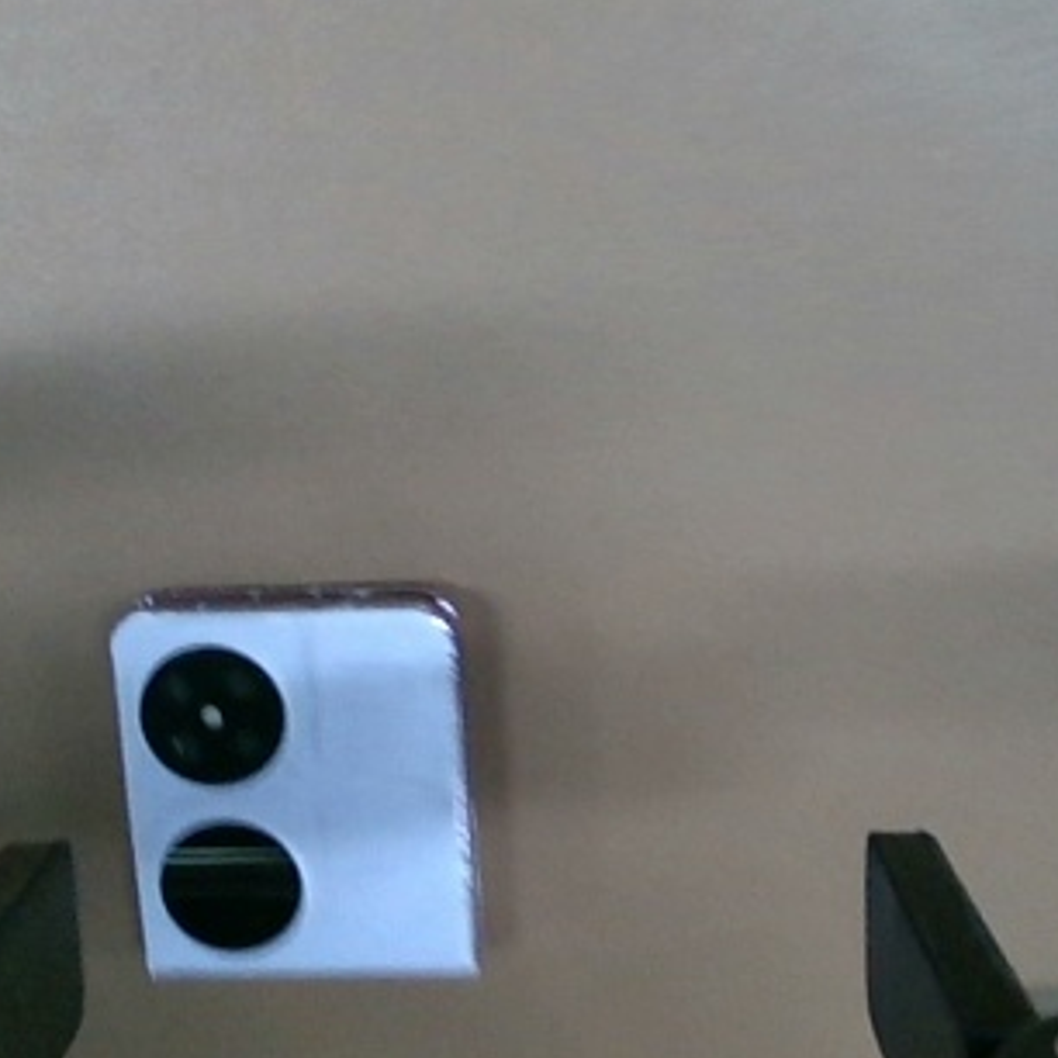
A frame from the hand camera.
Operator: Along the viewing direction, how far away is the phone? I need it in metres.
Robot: 0.281 m
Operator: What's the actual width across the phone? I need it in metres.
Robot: 0.074 m
